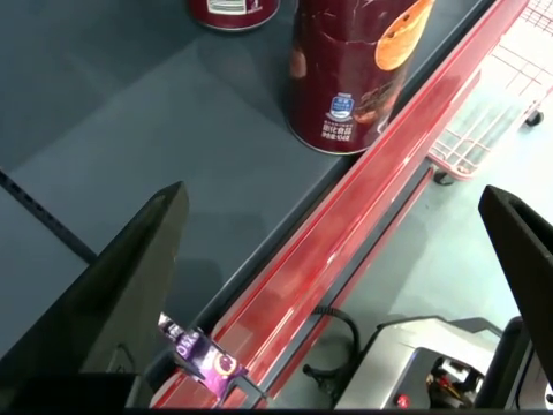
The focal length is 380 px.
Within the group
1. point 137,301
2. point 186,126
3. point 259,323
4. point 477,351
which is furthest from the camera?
point 477,351

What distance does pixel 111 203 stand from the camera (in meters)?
0.219

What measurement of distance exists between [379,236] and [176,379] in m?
1.020

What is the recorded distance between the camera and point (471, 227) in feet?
4.079

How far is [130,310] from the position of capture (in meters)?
0.089

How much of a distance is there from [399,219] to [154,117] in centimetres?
104.3

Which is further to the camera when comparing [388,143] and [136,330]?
[388,143]

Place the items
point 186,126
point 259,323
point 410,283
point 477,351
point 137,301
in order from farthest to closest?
point 410,283, point 477,351, point 186,126, point 259,323, point 137,301

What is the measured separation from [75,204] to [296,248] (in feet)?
0.407

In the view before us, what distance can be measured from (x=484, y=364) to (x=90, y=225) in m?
0.980

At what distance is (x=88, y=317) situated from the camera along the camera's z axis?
0.080 metres

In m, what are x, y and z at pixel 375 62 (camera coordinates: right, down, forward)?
(0.046, -0.067, 0.175)

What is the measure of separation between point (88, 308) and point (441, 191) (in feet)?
4.491

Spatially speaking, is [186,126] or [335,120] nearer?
[335,120]

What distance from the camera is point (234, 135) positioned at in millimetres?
242

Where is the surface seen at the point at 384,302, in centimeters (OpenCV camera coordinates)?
(32.3, 28.6, 111.2)

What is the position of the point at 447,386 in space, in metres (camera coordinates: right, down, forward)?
(0.427, 0.447, 0.907)

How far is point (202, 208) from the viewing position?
0.714ft

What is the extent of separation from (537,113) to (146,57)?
1680mm

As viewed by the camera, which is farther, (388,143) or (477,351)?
(477,351)

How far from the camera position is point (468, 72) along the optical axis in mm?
312

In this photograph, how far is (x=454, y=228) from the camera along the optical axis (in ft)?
4.063

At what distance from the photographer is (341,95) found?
19.3 centimetres
